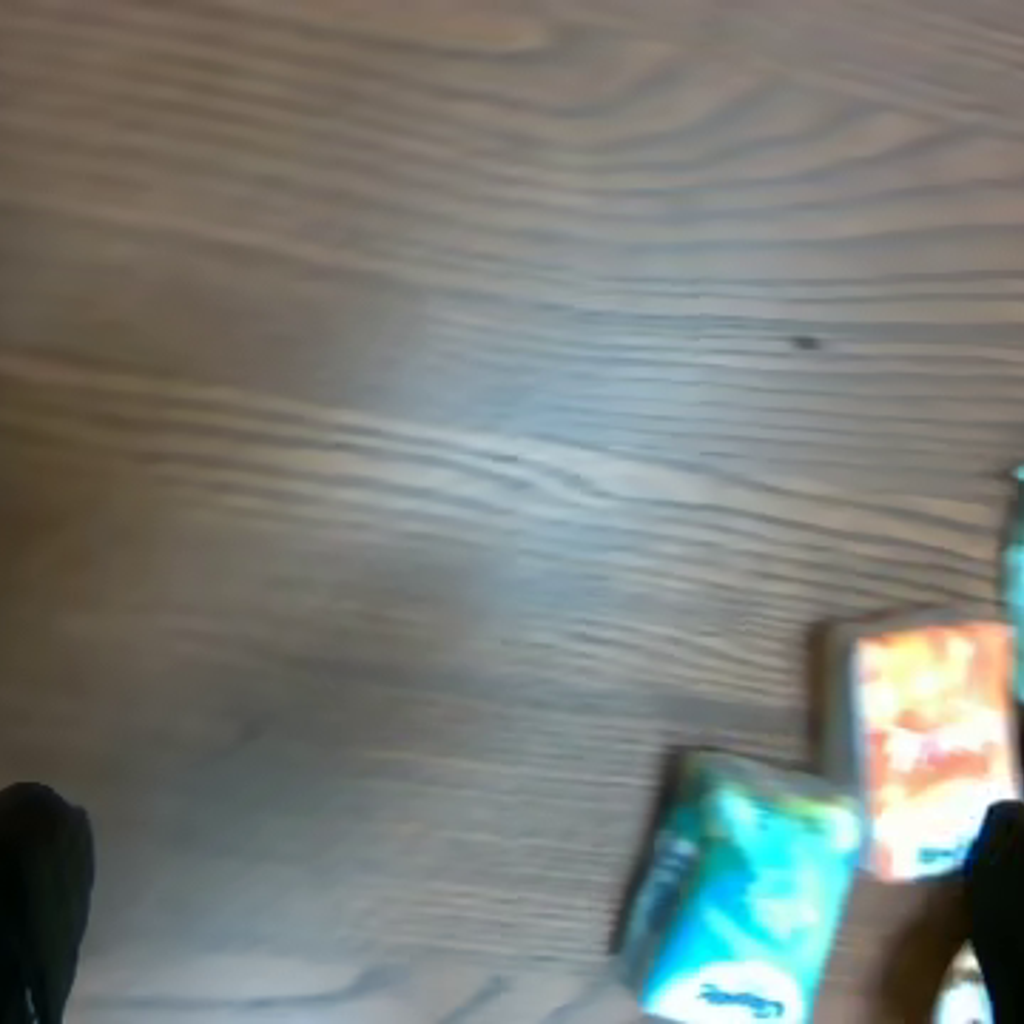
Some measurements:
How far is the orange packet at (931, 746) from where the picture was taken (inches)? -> Roughly 10.7 in.
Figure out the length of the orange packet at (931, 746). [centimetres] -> Roughly 7.6 cm.
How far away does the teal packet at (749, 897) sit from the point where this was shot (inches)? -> Roughly 10.1 in.
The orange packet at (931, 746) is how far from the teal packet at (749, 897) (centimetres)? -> Roughly 7.1 cm.
